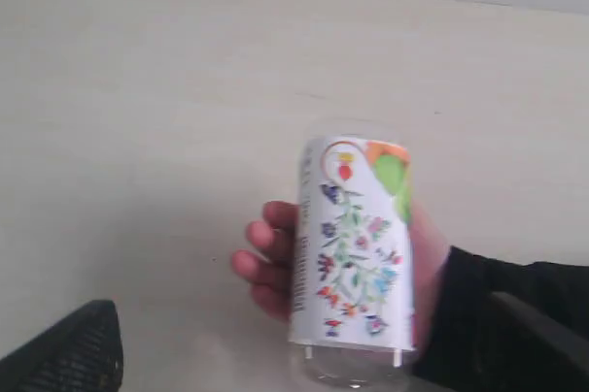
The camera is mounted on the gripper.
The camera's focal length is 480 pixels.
Q: Whether the bottle near (x=355, y=251) is to the gripper's right.
A: Yes
Q: The bottle near (x=355, y=251): still ahead of the fingertips after they advance 4.2 centimetres in the direction they face?
A: Yes
